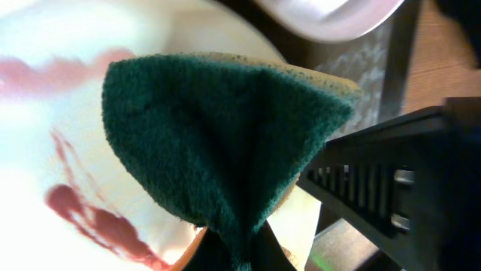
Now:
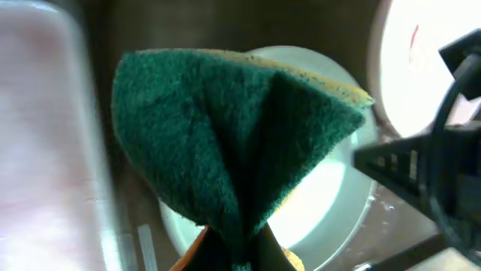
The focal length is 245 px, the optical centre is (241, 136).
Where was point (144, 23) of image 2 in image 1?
out of view
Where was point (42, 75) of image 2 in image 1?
out of view
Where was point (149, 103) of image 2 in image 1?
moved
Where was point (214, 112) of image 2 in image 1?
moved
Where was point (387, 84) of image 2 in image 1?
out of view
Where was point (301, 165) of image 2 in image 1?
on the gripper
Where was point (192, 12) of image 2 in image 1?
out of view
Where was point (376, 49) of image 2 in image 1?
out of view
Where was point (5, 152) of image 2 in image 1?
out of view
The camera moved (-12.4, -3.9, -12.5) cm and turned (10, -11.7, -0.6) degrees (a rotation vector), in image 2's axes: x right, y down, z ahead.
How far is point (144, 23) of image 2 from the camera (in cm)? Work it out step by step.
In image 1: out of view, so can't triangulate
Depth by eye ≈ 15.7 cm
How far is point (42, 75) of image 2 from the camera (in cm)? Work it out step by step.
In image 1: out of view, so can't triangulate
Depth by eye ≈ 13.7 cm
